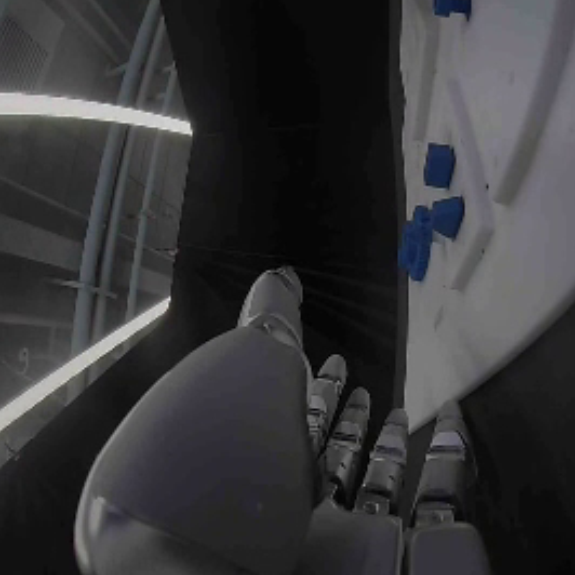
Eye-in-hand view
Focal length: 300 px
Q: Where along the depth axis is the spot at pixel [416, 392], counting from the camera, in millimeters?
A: roughly 251 millimeters
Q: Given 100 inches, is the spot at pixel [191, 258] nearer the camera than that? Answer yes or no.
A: yes
